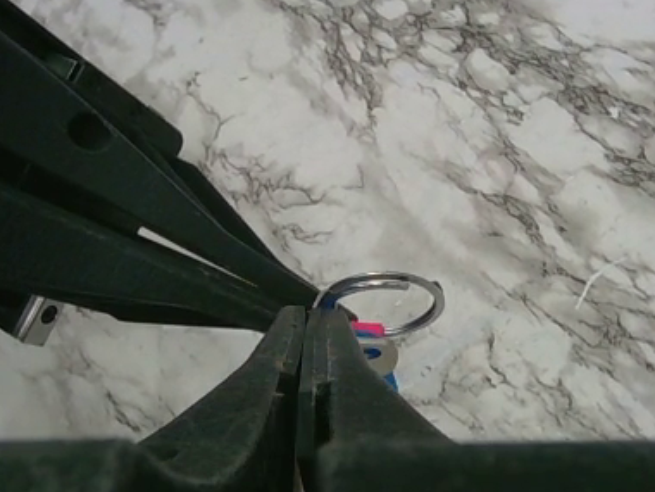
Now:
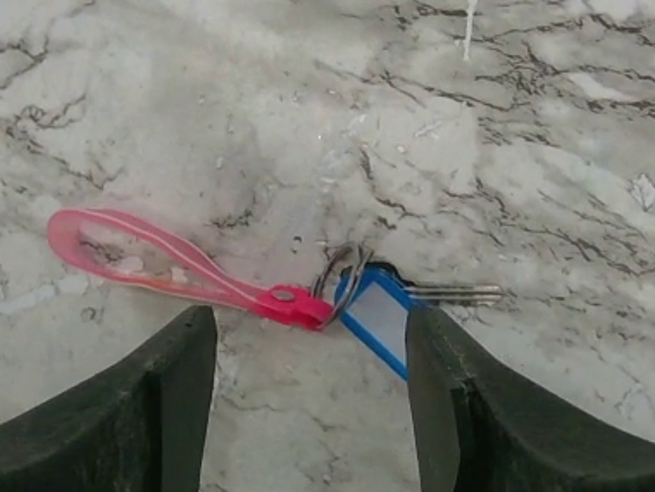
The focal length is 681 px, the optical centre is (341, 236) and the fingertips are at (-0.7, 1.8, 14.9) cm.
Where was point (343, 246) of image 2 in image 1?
[456, 384]
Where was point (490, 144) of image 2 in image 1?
[575, 362]
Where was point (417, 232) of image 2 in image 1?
[508, 396]
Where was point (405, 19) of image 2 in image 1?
[547, 272]
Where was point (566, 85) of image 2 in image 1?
[635, 347]
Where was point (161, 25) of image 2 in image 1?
[397, 215]
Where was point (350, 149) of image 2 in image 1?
[484, 329]
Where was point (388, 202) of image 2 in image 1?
[496, 370]
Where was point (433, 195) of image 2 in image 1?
[527, 378]
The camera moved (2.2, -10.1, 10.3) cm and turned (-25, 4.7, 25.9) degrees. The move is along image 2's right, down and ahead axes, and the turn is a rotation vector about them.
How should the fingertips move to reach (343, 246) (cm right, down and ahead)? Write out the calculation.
Match in image 1: (456, 384)
Lens distortion: small
With the camera's turn undone = (456, 384) rotated by (25, -4.7, -25.9) degrees = (387, 39)
Disparity in y = 39 - 246 = -207 px
Pixels from centre = 39 - 236 = -197 px
Depth = (focal length * move down - pixels from centre * move ahead) / disparity = (681 * (-10.1) - (-197) * 10.3) / (-207) = (-6878.1 - (-2029.1)) / (-207) = -4849 / (-207) = 23.4 cm
Right of the camera = (x - centre x) * depth / focal length = (343 - 341) * 23.4 / 681 = 0.1 cm
Down from the camera = (y - centre y) * depth / focal length = (246 - 236) * 23.4 / 681 = 0.3 cm
From the fingertips = (right, down, depth) - fingertips = (0.1, 0.3, 23.4) - (-0.7, 1.8, 14.9) = (0.8, -1.5, 8.5) cm
Between the fingers? no
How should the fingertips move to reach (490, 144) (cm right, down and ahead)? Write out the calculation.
Match in image 1: (575, 362)
Lens distortion: small
With the camera's turn undone = (575, 362) rotated by (25, -4.7, -25.9) degrees = (488, -37)
Disparity in y = -37 - 144 = -181 px
Pixels from centre = -37 - 236 = -273 px
Depth = (focal length * move down - pixels from centre * move ahead) / disparity = (681 * (-10.1) - (-273) * 10.3) / (-181) = (-6878.1 - (-2811.9)) / (-181) = -4066.2 / (-181) = 22.5 cm
Right of the camera = (x - centre x) * depth / focal length = (490 - 341) * 22.5 / 681 = 4.9 cm
Down from the camera = (y - centre y) * depth / focal length = (144 - 236) * 22.5 / 681 = -3.0 cm
From the fingertips = (right, down, depth) - fingertips = (4.9, -3.0, 22.5) - (-0.7, 1.8, 14.9) = (5.6, -4.8, 7.6) cm
Between the fingers? no
